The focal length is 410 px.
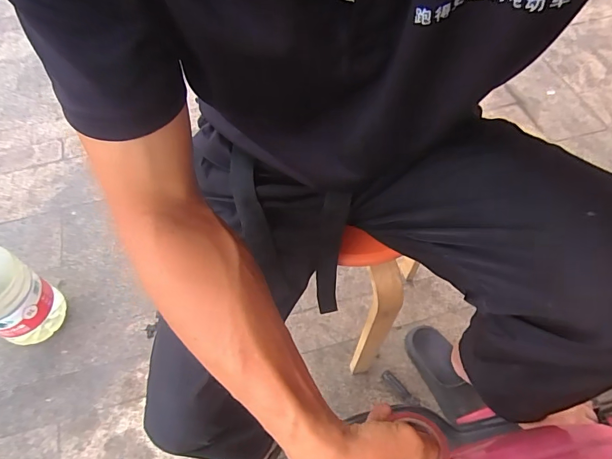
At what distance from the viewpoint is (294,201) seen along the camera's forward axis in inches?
18.85

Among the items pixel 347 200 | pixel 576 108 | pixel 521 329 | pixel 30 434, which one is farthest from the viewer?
pixel 576 108

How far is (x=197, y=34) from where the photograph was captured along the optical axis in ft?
0.772

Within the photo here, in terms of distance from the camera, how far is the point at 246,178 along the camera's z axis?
47.8cm

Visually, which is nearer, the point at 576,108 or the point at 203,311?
the point at 203,311

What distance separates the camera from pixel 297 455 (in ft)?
0.914

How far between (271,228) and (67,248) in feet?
2.781

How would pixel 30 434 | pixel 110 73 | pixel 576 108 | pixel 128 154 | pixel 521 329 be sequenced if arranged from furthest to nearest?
pixel 576 108 > pixel 30 434 > pixel 521 329 > pixel 128 154 > pixel 110 73

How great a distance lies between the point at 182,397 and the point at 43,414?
0.607 metres

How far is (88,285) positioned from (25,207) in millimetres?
347

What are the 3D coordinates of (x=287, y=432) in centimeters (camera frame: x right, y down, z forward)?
(-1.3, 14.1, 27.9)

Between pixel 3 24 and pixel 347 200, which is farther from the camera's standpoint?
pixel 3 24

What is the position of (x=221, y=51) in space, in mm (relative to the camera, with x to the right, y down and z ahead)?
(-52, -108, 249)

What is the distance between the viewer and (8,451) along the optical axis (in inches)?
31.16

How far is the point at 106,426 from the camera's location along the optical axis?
838 mm

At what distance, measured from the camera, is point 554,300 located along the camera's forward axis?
0.281 meters

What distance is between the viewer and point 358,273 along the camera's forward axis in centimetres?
103.4

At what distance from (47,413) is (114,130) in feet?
2.817

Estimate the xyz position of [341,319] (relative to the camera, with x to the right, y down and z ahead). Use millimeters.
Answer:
(82, 217, 980)

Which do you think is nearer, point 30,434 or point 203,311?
point 203,311

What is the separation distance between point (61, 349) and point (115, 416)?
21.7 cm

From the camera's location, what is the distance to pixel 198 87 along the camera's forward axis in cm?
28.5

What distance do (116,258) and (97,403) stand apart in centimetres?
38.7
